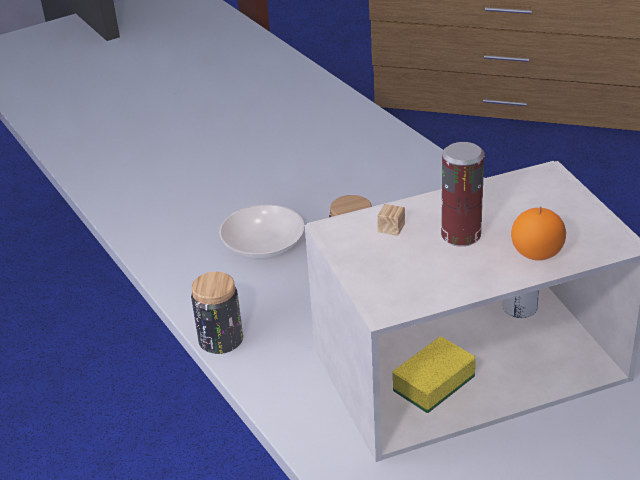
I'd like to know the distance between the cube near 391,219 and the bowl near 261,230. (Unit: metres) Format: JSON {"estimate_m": 0.47}
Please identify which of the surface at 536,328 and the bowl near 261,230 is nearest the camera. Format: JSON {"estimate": "surface at 536,328"}
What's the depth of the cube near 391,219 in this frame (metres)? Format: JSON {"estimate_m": 1.42}
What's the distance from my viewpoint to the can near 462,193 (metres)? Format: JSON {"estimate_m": 1.35}
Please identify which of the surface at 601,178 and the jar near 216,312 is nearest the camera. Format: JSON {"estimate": "jar near 216,312"}
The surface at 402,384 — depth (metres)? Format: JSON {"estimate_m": 1.48}
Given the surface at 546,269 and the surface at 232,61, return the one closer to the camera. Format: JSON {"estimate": "surface at 546,269"}
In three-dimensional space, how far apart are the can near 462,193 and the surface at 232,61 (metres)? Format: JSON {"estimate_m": 1.17}
